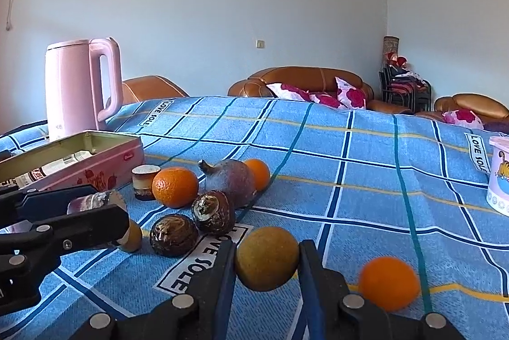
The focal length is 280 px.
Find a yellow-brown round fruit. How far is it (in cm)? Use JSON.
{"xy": [267, 257], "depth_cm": 10.5}
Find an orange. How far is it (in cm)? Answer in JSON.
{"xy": [388, 282], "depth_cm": 13.9}
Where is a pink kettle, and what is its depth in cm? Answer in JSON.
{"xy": [74, 92], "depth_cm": 43.0}
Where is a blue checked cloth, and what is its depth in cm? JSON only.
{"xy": [363, 184], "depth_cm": 30.9}
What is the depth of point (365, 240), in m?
0.210
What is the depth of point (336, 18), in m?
3.202
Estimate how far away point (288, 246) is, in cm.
10.9
